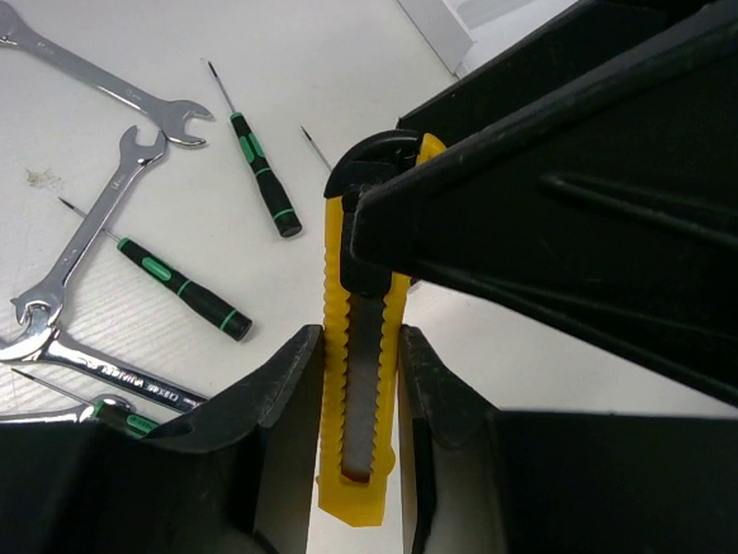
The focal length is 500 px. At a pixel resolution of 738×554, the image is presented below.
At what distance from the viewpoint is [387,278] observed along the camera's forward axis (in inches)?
5.08

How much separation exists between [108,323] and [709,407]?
472 millimetres

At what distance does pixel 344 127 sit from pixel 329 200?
0.28m

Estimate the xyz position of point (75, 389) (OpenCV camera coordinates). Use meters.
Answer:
(-0.174, 0.067, 0.292)

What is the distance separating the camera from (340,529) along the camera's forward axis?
1.021ft

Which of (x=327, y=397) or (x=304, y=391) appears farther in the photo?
(x=327, y=397)

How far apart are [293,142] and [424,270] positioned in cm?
30.6

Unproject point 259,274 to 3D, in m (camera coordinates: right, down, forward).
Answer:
(-0.075, -0.002, 0.340)

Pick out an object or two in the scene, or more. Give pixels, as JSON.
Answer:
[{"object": "yellow cutter", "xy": [354, 261]}]

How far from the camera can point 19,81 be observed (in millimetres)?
329

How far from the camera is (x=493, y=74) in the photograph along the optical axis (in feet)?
0.42

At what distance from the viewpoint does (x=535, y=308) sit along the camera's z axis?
3.37 inches

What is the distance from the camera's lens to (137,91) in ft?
1.14

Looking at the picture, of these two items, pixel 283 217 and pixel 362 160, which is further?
pixel 283 217

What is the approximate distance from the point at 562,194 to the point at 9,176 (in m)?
0.35

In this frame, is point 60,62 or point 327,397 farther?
point 60,62

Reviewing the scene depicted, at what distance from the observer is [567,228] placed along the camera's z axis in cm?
7.9

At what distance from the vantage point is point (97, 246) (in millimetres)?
316
